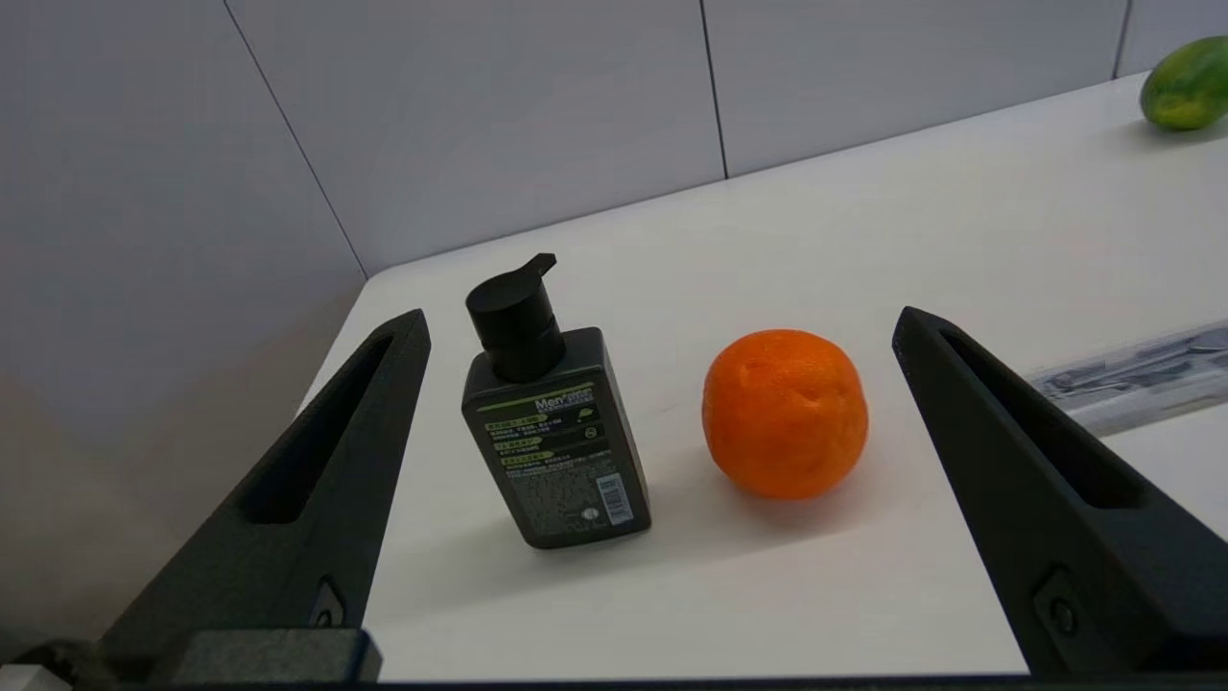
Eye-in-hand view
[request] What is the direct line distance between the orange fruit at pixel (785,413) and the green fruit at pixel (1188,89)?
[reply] 48.5 centimetres
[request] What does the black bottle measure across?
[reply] 6.5 centimetres
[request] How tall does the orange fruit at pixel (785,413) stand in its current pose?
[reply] 7.5 centimetres
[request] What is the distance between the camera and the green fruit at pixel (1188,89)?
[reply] 47.6 centimetres
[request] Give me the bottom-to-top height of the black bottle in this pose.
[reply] 13.7 centimetres
